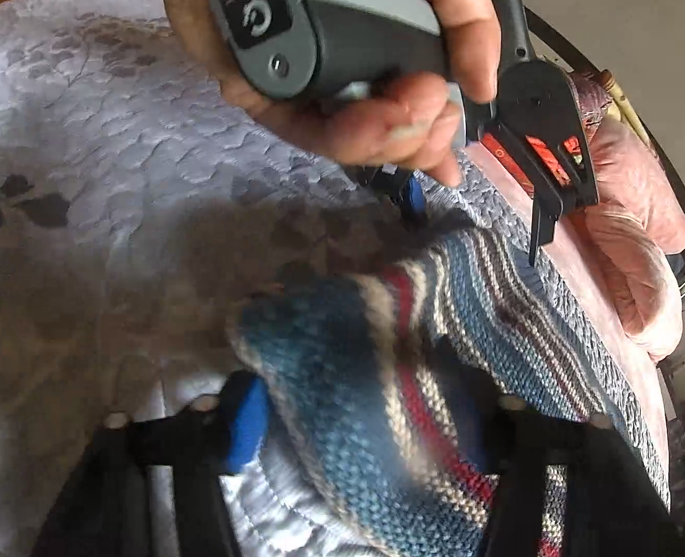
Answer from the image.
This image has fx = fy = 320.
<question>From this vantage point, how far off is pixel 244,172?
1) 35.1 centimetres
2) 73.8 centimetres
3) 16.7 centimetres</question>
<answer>3</answer>
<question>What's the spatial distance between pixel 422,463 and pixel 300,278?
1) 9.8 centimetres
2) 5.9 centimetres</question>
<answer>1</answer>
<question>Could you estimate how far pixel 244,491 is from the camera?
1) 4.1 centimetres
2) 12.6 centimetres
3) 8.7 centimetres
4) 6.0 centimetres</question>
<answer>3</answer>
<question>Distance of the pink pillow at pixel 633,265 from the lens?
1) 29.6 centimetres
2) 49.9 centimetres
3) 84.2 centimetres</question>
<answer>2</answer>
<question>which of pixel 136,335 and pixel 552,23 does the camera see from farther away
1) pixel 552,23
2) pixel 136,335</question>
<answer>1</answer>
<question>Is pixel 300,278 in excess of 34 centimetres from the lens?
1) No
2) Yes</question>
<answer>1</answer>
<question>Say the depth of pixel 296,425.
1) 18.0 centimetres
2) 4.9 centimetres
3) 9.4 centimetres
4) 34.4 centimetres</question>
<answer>3</answer>
